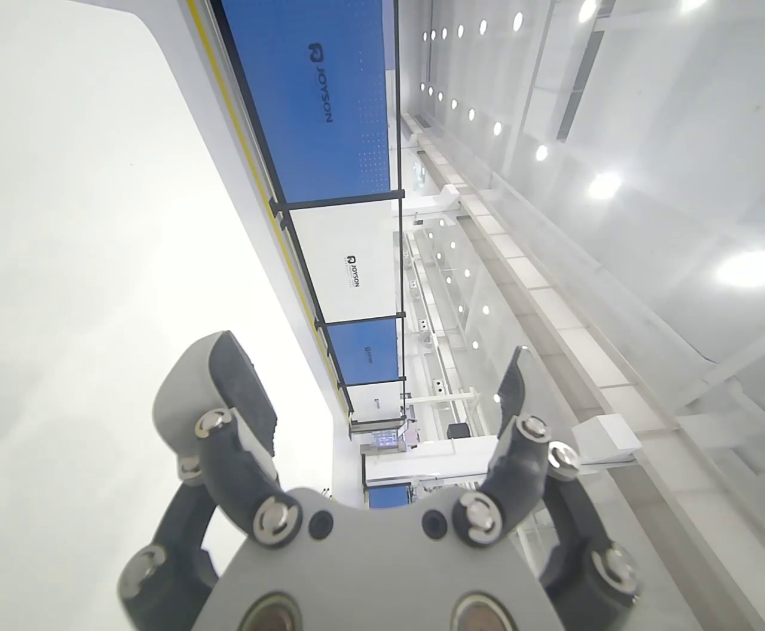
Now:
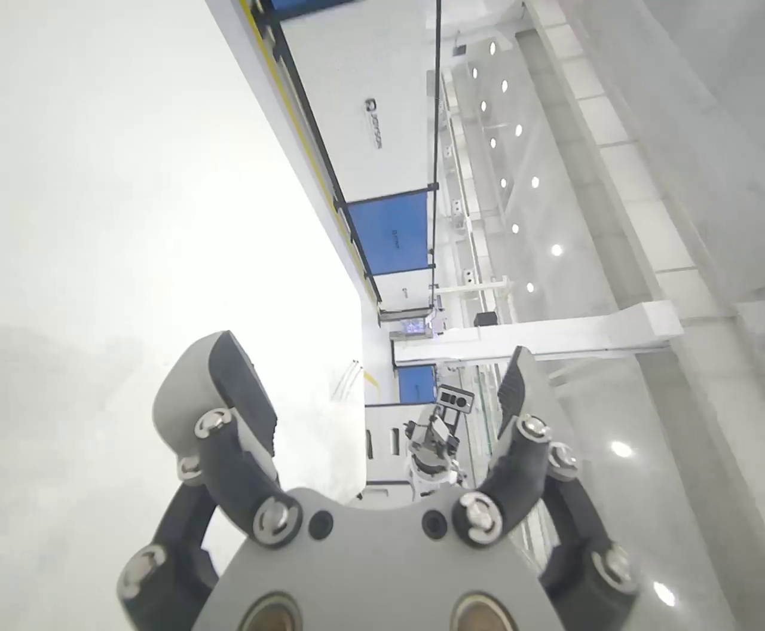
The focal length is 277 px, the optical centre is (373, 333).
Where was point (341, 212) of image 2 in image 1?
[320, 330]
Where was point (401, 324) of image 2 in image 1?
[373, 436]
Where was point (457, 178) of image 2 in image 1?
[422, 303]
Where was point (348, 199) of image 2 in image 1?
[327, 321]
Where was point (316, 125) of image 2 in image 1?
[304, 265]
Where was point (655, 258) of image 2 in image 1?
[595, 375]
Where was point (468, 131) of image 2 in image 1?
[428, 271]
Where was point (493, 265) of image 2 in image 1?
[460, 376]
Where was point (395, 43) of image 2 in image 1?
[369, 218]
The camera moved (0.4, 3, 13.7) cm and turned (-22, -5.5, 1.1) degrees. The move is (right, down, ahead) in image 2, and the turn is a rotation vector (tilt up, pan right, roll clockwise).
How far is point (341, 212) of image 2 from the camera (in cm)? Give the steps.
In image 1: (320, 330)
Lens distortion: small
Corrected for the turn = (320, 330) rotated by (22, 5.5, -1.1) degrees = (343, 219)
Disparity in y = 219 - 212 = 7 px, too small to triangulate
Estimated depth ≈ 284.3 cm
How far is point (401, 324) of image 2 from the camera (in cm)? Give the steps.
In image 1: (373, 436)
Lens distortion: small
Corrected for the turn = (373, 436) rotated by (22, 5.5, -1.1) degrees = (400, 325)
Disparity in x = 400 - 401 = -1 px, too small to triangulate
Estimated depth ≈ 487.1 cm
